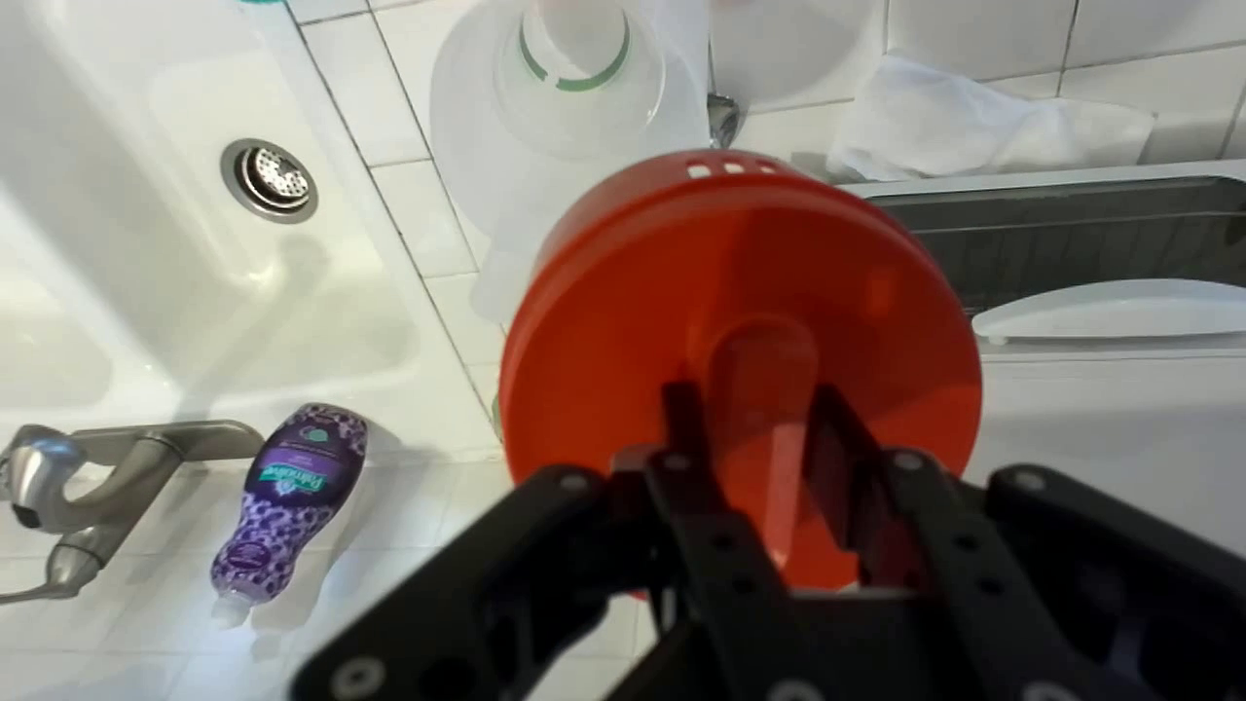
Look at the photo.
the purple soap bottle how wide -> approximately 0.085 m
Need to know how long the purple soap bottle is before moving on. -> approximately 0.226 m
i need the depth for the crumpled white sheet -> approximately 0.486 m
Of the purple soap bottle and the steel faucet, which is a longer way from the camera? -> the steel faucet
